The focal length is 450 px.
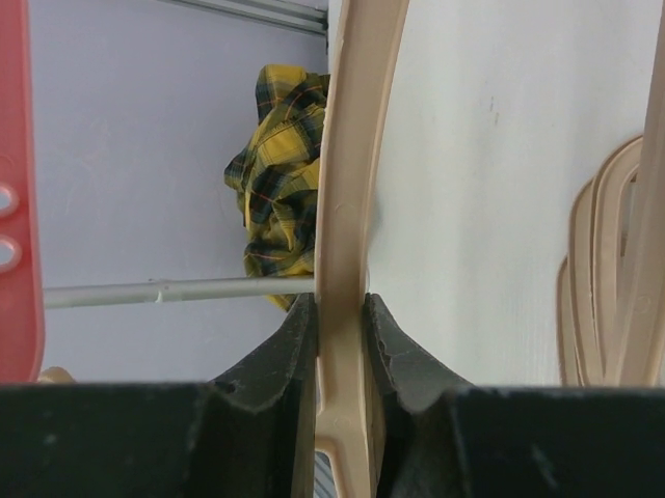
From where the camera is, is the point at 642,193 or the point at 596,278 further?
the point at 596,278

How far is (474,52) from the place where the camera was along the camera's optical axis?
0.42m

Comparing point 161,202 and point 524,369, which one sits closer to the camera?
point 524,369

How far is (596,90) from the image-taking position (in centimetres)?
31.4

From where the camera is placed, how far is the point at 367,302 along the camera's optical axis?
130 mm

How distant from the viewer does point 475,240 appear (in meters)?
0.42

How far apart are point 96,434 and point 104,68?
2.328 feet

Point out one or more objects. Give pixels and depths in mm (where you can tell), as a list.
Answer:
- beige hanger (344, 208)
- rail (115, 294): 478 mm

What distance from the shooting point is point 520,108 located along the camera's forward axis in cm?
37.5

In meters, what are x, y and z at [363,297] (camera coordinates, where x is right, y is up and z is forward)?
(0.009, -0.014, 0.132)

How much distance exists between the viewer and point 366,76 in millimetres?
116

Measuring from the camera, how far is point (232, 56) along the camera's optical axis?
2.301 ft

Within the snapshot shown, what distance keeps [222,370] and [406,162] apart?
0.45m

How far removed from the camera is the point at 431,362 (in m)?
0.09

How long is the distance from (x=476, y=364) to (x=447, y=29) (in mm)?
335

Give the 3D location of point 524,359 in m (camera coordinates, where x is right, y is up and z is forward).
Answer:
(0.163, -0.094, 0.375)

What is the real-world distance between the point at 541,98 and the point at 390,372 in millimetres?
348

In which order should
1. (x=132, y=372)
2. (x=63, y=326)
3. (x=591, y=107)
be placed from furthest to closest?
(x=132, y=372) > (x=63, y=326) > (x=591, y=107)
